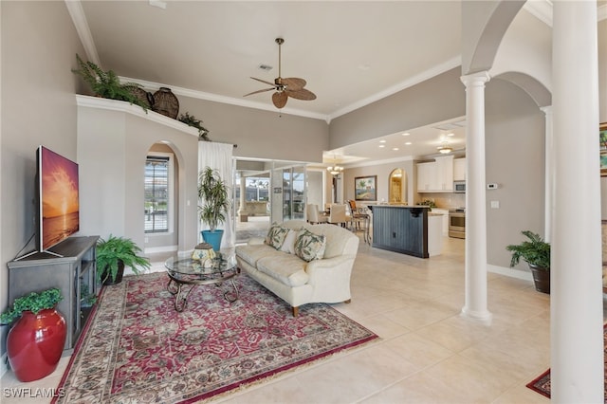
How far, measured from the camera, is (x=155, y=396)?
5.80 feet

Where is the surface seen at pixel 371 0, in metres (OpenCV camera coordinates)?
(0.84, -2.49, 3.37)

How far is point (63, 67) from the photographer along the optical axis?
11.0ft

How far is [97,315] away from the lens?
9.75 feet

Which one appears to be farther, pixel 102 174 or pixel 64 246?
pixel 102 174

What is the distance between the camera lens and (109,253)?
3.83 meters

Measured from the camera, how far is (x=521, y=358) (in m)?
2.20

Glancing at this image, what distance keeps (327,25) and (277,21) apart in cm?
71

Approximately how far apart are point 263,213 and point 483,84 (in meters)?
7.10

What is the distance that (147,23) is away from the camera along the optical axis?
12.7 ft

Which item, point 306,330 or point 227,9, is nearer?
point 306,330

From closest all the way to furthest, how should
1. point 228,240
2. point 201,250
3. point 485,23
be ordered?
point 485,23 < point 201,250 < point 228,240

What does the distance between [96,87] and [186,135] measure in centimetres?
180

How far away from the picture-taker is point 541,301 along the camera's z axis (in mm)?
3416

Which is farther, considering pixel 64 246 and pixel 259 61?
pixel 259 61

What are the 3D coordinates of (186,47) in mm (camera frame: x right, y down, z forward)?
(-1927, -2535, 4500)

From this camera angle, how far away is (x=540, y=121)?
4.10m

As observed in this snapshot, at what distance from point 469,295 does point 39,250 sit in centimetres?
403

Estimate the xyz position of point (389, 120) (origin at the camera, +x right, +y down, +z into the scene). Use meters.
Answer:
(1.97, -1.86, 6.28)

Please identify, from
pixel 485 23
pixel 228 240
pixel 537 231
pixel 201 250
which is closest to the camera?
pixel 485 23

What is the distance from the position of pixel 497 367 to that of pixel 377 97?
19.0 feet

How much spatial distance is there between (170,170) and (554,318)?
6.84 meters

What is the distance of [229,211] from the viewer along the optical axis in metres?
6.67
